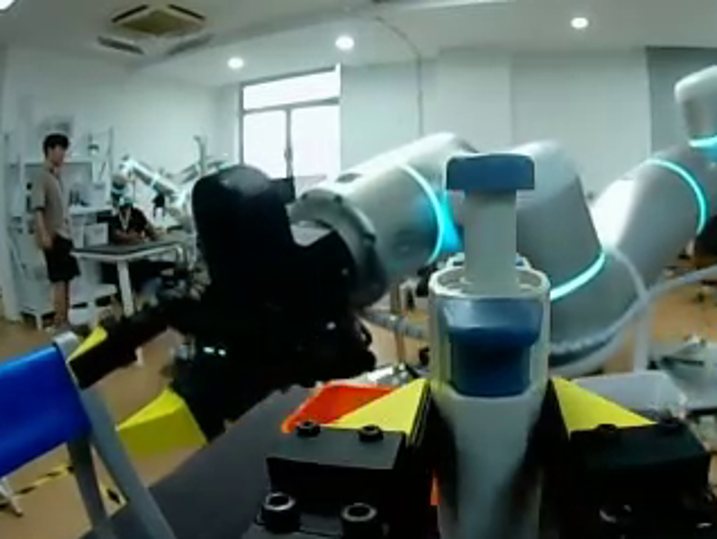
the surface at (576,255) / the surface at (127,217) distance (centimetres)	319.4
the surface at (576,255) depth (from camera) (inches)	11.6
